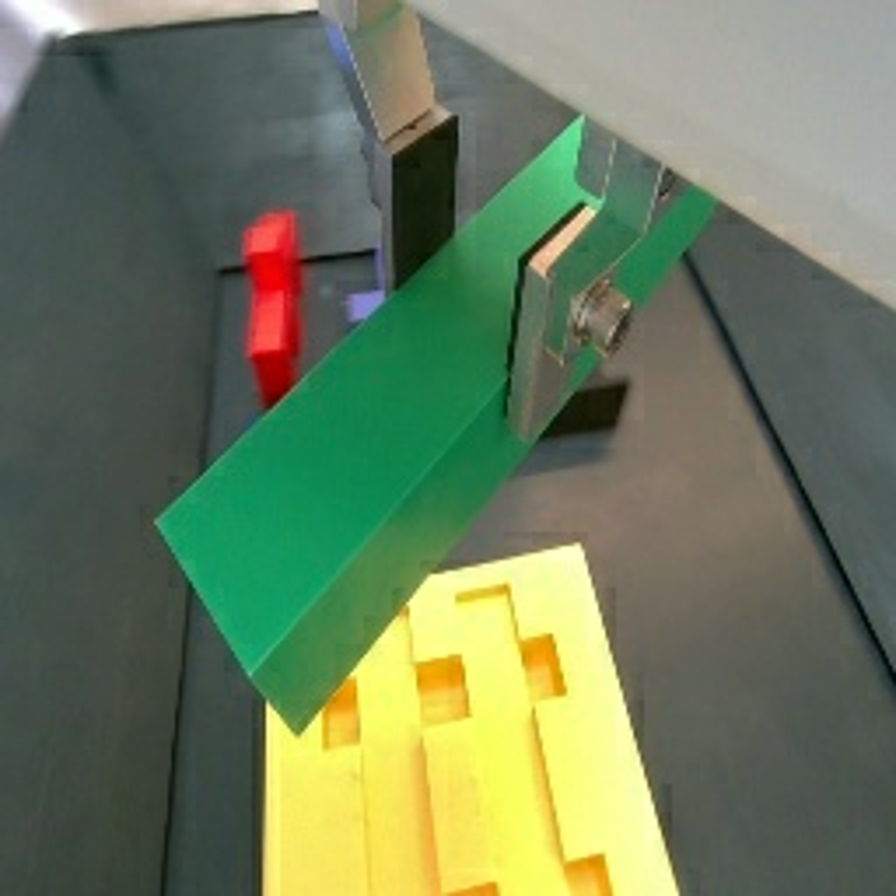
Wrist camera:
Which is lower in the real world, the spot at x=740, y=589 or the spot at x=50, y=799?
the spot at x=740, y=589

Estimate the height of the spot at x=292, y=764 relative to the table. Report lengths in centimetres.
5.5 cm

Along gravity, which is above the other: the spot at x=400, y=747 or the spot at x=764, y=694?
the spot at x=400, y=747

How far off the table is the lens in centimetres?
40.9 cm

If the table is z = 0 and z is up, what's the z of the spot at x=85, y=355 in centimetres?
8.8 cm

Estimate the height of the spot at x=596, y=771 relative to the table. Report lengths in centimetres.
5.3 cm

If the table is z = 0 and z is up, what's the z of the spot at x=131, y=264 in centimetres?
7.3 cm

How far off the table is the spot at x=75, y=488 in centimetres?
7.9 cm

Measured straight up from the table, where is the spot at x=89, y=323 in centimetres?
9.1 cm

